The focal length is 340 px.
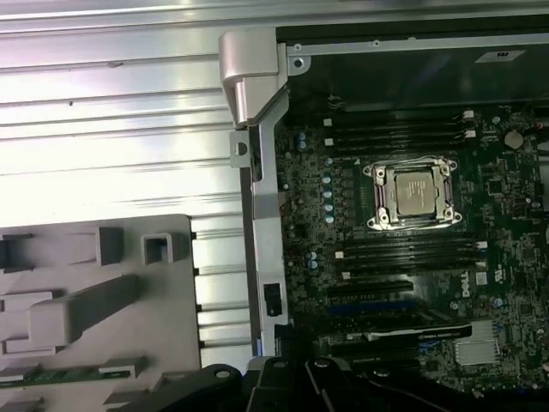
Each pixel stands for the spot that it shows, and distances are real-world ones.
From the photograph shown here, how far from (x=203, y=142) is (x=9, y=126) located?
0.713ft

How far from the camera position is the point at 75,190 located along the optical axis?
37.1 centimetres

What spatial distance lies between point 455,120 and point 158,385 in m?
0.42

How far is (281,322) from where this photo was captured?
20.3 cm

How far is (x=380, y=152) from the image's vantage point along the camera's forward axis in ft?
1.18

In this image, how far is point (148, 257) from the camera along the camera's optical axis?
33.2 centimetres

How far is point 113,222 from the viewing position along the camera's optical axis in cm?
36.6

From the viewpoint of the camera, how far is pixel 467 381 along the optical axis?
35.6 cm

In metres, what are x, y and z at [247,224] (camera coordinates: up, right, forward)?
(-0.015, -0.028, 0.354)

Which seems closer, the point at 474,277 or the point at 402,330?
the point at 402,330

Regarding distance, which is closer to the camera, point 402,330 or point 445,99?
point 402,330

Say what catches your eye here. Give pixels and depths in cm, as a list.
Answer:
- tray (102, 257): 32.8 cm

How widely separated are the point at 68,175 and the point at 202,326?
8.78 inches

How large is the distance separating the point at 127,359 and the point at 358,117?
1.164ft

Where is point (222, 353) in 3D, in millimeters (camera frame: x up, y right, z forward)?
(-156, -56, 368)

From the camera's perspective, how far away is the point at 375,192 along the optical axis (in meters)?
0.36

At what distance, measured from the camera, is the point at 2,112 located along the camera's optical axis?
37.3 cm

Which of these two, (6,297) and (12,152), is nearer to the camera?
(6,297)
